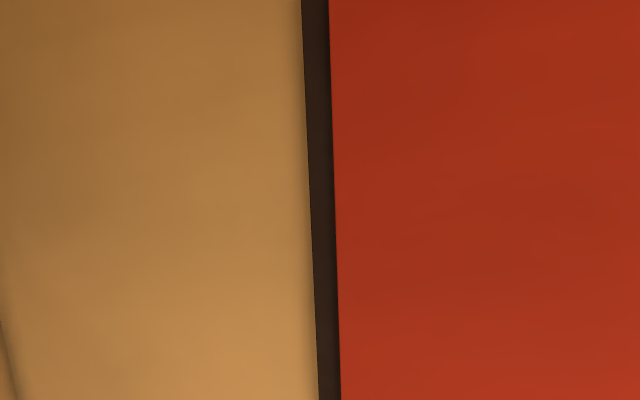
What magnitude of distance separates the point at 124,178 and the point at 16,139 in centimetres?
18.8

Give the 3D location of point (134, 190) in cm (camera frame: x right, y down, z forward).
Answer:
(-24.0, -1.2, 44.1)

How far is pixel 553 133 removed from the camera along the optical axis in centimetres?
25.0

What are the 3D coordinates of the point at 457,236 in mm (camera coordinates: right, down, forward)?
(114, 30, 282)

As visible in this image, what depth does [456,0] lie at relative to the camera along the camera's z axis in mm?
252

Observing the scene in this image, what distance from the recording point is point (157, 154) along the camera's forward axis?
42.1cm

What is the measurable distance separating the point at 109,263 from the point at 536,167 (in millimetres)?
519

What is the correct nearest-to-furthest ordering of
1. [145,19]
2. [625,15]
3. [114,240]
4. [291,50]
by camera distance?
[625,15], [291,50], [145,19], [114,240]

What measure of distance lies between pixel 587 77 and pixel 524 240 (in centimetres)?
12.4

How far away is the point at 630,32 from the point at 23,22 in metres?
0.637

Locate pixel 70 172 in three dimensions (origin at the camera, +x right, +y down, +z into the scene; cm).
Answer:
(-34.0, -3.7, 46.5)

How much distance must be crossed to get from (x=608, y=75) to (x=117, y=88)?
1.597 ft

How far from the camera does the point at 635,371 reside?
0.265m

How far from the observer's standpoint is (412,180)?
0.284m

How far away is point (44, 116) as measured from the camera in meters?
0.459

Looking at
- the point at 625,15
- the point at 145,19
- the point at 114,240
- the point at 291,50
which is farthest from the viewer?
the point at 114,240

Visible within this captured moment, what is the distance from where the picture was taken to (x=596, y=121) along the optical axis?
0.242m

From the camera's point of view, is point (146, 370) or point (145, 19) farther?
point (146, 370)

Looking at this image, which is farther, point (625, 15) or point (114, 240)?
point (114, 240)

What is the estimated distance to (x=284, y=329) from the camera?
0.418 metres

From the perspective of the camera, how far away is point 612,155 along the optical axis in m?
0.243

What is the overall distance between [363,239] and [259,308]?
0.191m

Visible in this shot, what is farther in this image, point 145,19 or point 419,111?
point 145,19
